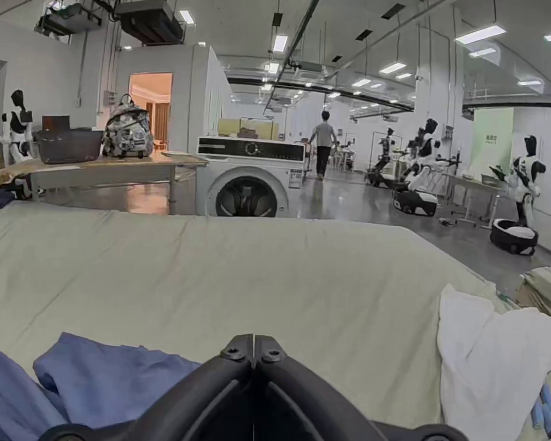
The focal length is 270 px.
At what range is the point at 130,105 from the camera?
1149mm

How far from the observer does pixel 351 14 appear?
621.5 centimetres

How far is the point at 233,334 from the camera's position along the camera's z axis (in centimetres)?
38.0

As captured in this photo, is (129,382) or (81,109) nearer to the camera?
(129,382)

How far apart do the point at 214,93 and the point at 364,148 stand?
4.38m

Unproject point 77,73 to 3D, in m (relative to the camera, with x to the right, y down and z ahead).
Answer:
(-4.492, -3.448, 4.371)

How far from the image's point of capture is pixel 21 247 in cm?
48.2

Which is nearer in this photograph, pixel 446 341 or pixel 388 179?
pixel 446 341

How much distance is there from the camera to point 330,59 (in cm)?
730.5

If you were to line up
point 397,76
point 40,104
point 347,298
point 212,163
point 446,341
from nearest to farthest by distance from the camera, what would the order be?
point 446,341
point 347,298
point 212,163
point 40,104
point 397,76

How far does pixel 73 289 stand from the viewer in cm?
39.9

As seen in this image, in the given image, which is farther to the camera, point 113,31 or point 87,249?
point 113,31

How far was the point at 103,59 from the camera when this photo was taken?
14.765 ft

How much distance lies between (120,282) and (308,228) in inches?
24.01

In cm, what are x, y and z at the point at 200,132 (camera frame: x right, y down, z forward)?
(-176.1, -208.8, 592.5)

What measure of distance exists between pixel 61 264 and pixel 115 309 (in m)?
0.23

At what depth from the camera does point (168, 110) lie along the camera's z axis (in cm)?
567.4

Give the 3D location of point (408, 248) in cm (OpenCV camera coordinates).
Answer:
(43.4, 8.9, 80.2)

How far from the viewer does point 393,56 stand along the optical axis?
255.05 inches

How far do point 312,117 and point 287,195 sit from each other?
6.41 meters

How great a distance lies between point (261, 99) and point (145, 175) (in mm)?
6966

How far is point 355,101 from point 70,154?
298.77 inches

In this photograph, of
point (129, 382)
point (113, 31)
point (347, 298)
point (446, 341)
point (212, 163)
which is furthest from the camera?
point (113, 31)
